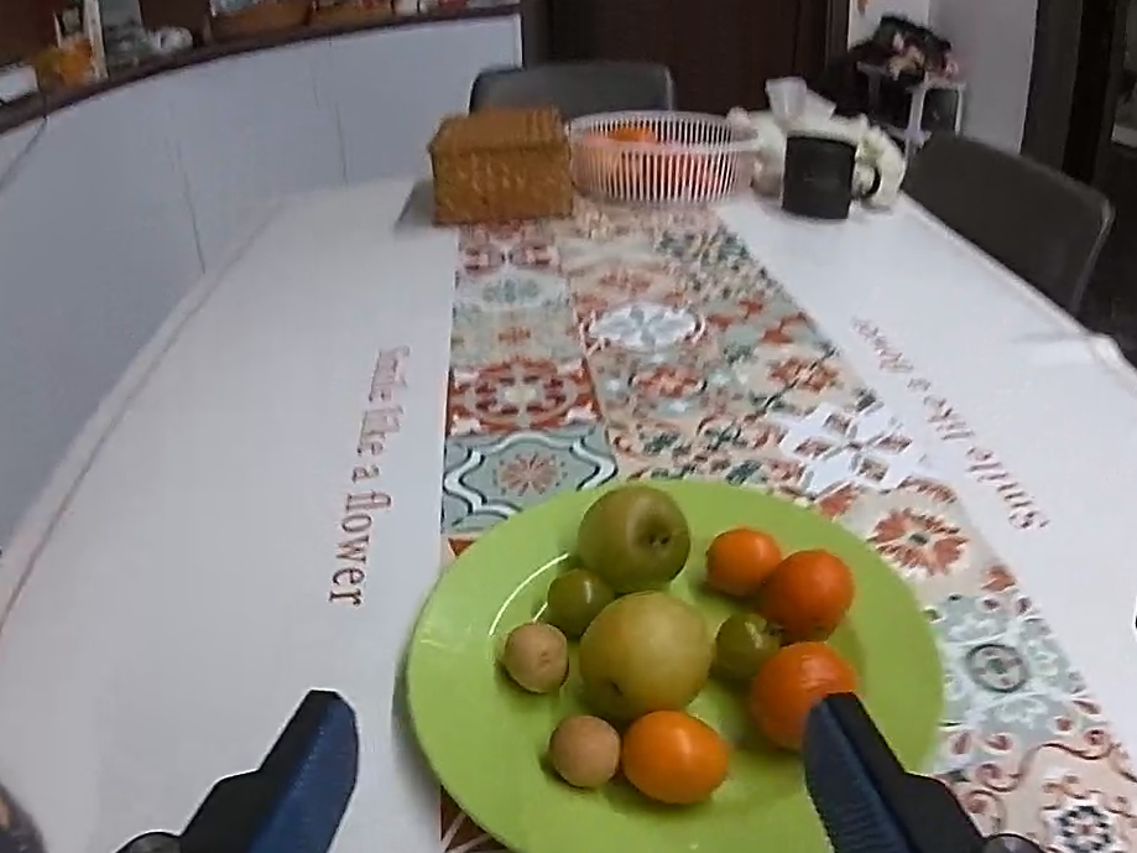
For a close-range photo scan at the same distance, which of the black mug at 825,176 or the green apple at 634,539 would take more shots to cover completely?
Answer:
the black mug
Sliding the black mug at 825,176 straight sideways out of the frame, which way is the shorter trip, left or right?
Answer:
right
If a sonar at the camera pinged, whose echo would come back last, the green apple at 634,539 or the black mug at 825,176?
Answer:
the black mug
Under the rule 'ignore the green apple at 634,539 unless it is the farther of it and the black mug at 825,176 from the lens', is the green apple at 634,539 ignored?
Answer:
yes
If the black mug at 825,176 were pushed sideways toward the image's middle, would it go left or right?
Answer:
left
